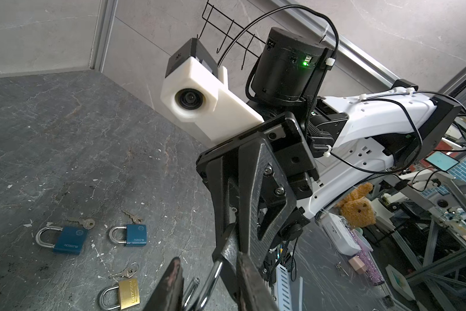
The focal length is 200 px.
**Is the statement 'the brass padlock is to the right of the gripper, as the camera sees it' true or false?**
false

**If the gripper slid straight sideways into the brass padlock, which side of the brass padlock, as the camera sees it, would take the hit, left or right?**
right

